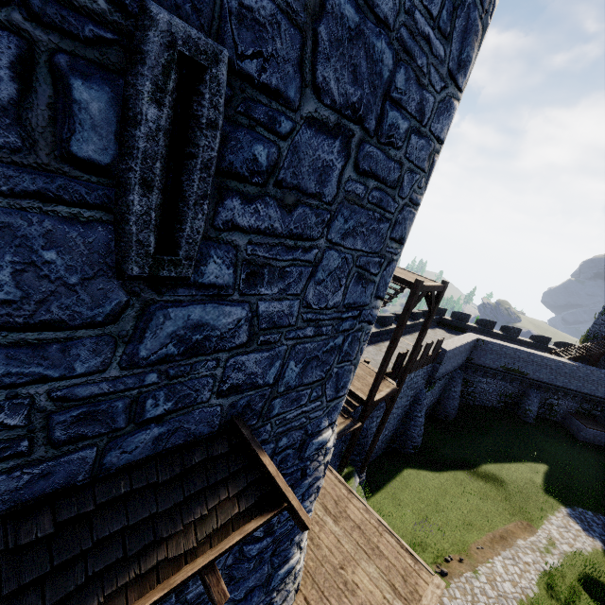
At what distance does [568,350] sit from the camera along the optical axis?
110ft

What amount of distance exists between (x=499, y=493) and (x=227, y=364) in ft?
86.0

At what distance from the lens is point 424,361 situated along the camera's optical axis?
21.1m

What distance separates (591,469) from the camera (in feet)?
82.8

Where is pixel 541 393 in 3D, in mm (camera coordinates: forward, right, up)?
(30922, 24399, -9325)

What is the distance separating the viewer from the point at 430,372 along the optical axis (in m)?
23.7

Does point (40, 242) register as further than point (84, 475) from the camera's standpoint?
No

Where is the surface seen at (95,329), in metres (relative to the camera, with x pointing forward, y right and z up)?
(2.15, -1.47, -0.19)

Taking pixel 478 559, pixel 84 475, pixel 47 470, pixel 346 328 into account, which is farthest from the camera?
pixel 478 559

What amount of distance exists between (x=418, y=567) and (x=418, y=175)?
9.91 meters

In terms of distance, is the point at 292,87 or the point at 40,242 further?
the point at 292,87

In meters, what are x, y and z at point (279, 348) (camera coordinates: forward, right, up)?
(3.67, -0.28, -0.56)

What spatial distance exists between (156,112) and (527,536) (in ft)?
84.0

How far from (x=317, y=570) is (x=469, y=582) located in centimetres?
1152

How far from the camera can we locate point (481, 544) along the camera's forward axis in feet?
54.1

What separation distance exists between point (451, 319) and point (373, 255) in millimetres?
32063

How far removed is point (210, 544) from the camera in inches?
130

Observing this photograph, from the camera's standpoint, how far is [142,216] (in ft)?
6.37

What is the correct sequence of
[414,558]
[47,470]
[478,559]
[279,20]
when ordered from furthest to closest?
[478,559]
[414,558]
[47,470]
[279,20]

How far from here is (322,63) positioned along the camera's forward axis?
2500 mm

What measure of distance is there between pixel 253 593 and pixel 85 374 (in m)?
6.33

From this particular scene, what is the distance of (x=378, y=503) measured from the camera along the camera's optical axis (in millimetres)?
18312
